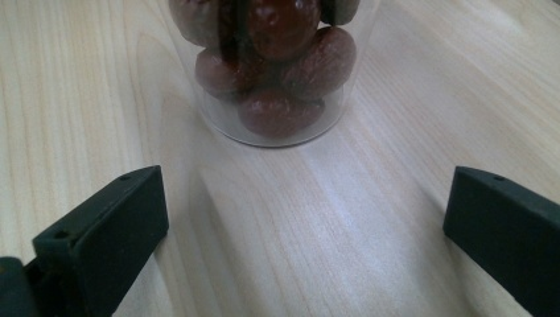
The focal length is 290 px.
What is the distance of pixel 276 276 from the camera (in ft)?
0.29

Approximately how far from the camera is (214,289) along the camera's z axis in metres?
0.09

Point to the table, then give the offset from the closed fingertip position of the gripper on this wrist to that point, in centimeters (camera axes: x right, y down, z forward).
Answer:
(79,99), offset (-9.3, -3.1, 0.8)

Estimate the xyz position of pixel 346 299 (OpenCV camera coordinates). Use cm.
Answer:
(2.0, 4.2, 8.6)

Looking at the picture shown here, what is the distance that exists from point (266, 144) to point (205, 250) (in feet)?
0.14

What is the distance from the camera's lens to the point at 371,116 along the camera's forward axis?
4.58 inches

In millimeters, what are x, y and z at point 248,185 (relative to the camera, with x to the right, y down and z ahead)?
(-11, 10, 103)

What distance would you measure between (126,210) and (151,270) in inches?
1.35

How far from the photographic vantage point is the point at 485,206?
0.07 meters

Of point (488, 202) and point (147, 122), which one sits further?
point (147, 122)

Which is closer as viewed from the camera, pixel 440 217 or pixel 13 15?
pixel 440 217

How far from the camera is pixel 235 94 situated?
3.52 inches

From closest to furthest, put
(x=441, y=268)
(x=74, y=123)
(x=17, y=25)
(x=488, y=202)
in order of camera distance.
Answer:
(x=488, y=202), (x=441, y=268), (x=74, y=123), (x=17, y=25)

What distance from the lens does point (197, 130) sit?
113 millimetres

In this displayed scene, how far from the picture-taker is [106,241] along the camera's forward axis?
59 mm

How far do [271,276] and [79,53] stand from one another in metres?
0.13

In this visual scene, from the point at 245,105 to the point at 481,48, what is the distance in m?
0.12

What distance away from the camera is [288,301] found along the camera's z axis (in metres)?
0.09
